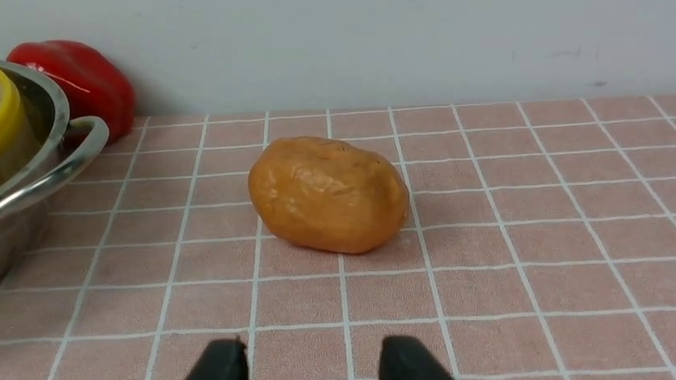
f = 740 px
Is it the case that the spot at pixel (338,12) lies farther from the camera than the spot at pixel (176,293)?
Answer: yes
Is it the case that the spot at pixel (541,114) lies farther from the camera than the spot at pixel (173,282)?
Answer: yes
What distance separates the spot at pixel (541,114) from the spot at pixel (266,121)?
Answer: About 0.203 m apart.
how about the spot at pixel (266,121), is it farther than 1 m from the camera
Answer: no
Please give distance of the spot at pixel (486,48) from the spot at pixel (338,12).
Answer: It comes to 0.113 m.
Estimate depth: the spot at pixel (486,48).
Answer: Approximately 0.557 m.
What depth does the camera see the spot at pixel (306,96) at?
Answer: Close to 0.580 m.
